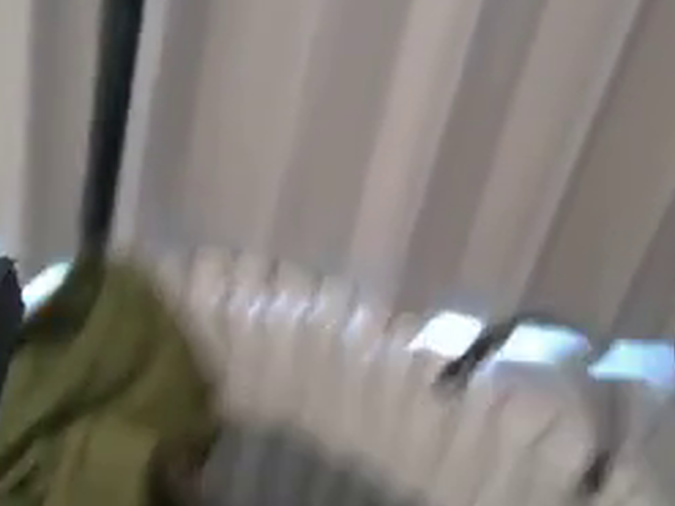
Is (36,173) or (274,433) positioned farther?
(36,173)

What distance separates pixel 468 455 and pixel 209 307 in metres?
0.232

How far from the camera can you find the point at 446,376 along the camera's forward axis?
66.4 cm

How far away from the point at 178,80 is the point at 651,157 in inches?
28.05

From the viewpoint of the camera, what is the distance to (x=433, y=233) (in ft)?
4.549

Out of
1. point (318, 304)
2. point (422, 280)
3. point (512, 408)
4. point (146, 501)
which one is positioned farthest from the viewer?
point (422, 280)

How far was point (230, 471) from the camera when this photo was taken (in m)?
0.802

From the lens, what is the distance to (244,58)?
1.248 meters

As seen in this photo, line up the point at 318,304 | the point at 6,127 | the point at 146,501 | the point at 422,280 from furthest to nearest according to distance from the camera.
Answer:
the point at 422,280 > the point at 6,127 > the point at 318,304 > the point at 146,501

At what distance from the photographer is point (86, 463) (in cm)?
41.8

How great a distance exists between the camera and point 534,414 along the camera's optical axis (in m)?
0.617

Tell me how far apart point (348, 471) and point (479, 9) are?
71.2cm

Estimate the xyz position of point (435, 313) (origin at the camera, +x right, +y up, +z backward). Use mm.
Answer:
(158, -101, -1453)

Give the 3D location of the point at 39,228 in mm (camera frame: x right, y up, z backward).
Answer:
(-443, 35, -1299)

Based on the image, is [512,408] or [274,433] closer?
[512,408]

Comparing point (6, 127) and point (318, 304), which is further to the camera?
point (6, 127)

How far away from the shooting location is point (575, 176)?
4.487 feet

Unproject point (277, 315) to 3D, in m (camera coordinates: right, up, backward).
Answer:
(-0.051, -0.054, -0.749)

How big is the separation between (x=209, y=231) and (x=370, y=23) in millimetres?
393

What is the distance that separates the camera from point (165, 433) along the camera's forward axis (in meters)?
0.475

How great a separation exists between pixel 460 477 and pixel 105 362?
32.4cm

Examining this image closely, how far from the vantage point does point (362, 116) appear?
4.318ft

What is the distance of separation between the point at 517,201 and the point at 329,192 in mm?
288
